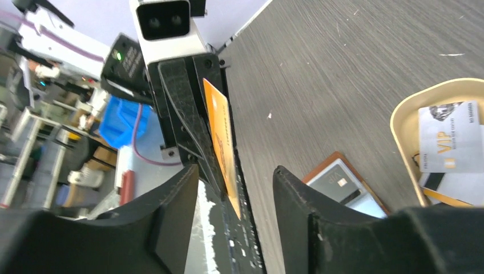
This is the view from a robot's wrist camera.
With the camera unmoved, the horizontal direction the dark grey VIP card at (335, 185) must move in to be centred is left.
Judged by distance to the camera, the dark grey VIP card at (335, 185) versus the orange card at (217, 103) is farther.
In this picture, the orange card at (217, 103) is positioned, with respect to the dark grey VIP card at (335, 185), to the left.
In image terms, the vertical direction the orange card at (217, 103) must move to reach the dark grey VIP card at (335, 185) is down.
